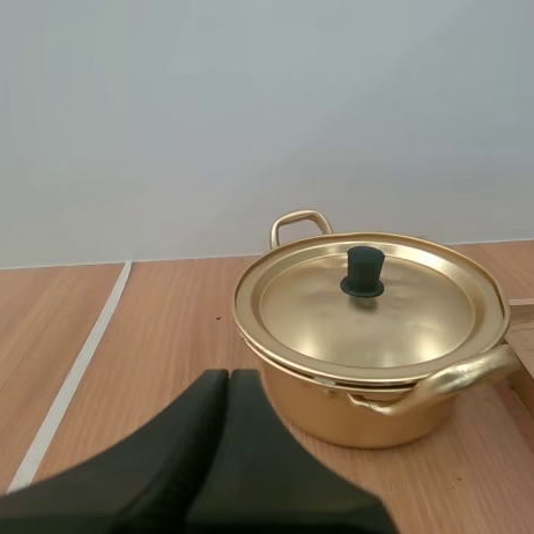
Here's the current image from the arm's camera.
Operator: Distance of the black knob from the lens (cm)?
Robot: 27.3 centimetres
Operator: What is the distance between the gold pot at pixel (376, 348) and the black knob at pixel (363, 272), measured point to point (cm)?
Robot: 5.1 centimetres
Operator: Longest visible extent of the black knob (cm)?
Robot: 3.3 centimetres
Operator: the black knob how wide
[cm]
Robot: 2.0 centimetres
